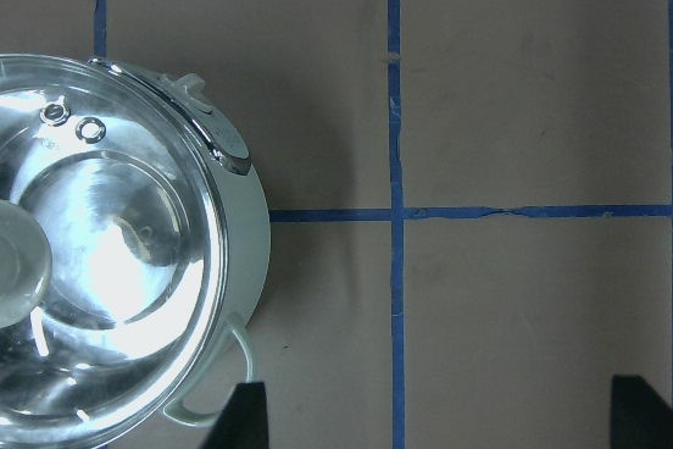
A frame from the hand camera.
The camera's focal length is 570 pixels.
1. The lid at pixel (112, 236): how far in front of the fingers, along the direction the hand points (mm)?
242
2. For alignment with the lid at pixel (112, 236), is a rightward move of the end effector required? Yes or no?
No.
